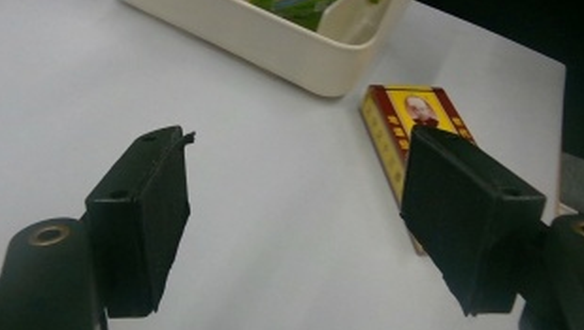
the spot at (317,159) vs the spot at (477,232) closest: the spot at (477,232)
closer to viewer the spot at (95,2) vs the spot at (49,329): the spot at (49,329)
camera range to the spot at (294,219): 0.230m
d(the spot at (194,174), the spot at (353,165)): 0.102m
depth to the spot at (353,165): 0.269m
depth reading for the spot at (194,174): 0.236m
